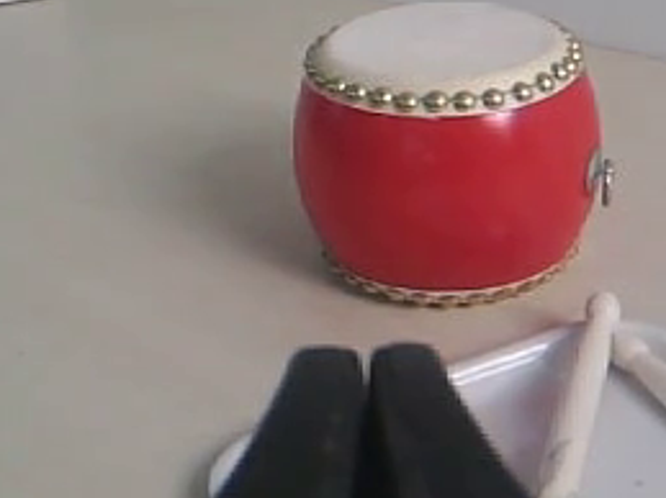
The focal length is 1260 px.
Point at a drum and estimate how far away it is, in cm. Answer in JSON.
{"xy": [451, 170], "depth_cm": 51.7}
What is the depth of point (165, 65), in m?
0.87
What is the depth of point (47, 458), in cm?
47.9
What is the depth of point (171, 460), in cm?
47.3
